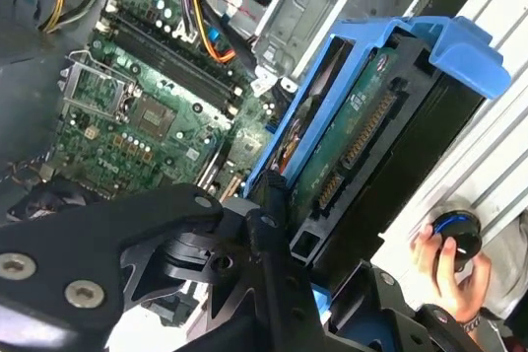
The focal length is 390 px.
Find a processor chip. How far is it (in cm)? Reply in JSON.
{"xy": [152, 117], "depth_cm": 44.0}
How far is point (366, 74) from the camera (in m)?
0.128
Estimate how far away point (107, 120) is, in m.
0.443
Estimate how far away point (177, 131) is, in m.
0.448
